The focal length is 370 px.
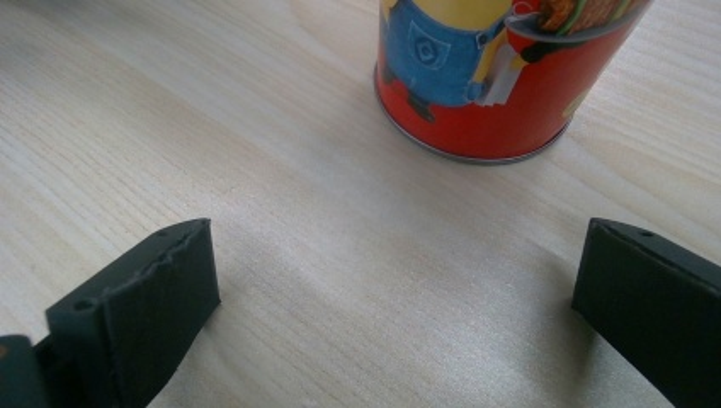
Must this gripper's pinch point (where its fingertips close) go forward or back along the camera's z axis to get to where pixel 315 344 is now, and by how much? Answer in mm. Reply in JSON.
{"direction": "back", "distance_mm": 21}

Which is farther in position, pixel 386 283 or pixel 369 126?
pixel 369 126

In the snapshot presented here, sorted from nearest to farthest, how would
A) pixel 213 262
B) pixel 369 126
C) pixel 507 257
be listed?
pixel 213 262 < pixel 507 257 < pixel 369 126

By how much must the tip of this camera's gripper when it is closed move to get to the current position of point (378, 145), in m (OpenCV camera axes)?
(-0.003, -0.025, 0.007)

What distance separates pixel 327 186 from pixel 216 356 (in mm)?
54

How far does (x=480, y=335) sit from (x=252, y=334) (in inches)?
2.25

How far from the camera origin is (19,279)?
9.9cm

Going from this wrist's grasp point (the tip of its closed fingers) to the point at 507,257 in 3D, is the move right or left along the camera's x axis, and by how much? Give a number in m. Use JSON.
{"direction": "right", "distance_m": 0.032}

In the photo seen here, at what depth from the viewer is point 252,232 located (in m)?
0.10

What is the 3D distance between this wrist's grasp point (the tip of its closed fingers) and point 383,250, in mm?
12

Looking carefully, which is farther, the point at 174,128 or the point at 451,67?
the point at 174,128

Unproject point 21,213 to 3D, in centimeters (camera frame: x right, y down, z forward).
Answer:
(-10.0, 0.3, 10.9)

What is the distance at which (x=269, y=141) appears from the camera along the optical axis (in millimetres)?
120

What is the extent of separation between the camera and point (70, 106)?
12.7 centimetres

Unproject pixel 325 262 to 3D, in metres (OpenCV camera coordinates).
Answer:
(-0.009, 0.016, 0.101)

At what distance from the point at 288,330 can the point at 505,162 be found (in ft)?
0.27

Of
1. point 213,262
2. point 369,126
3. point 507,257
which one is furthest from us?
point 369,126

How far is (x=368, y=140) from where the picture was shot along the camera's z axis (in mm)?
120

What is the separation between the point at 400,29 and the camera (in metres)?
0.09

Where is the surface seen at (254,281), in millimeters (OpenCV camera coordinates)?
(-28, 21, 99)

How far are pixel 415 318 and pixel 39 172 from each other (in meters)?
0.12

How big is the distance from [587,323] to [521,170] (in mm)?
47

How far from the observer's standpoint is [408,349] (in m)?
0.09

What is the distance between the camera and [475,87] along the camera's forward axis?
0.09 metres

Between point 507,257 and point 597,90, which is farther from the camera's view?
point 597,90

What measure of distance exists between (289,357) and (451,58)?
82mm

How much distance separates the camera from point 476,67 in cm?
8.6
